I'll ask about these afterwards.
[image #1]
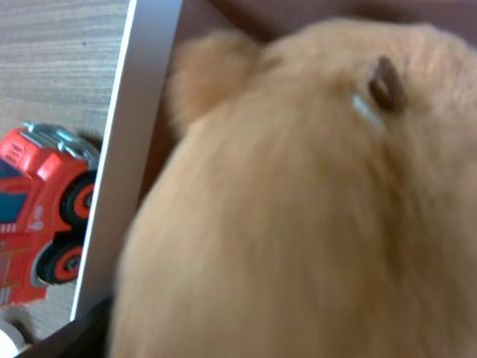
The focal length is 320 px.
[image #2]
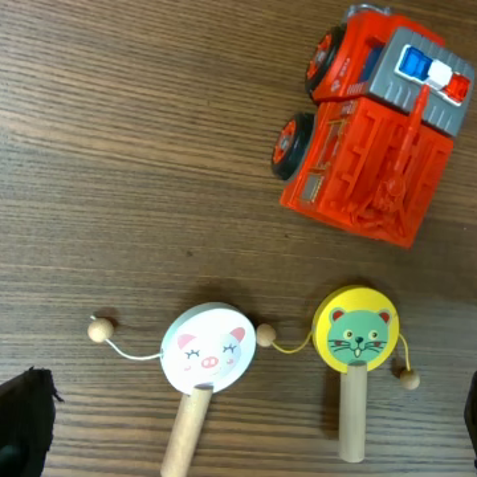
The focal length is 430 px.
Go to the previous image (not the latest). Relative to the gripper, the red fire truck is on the left.
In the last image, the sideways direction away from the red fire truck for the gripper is left.
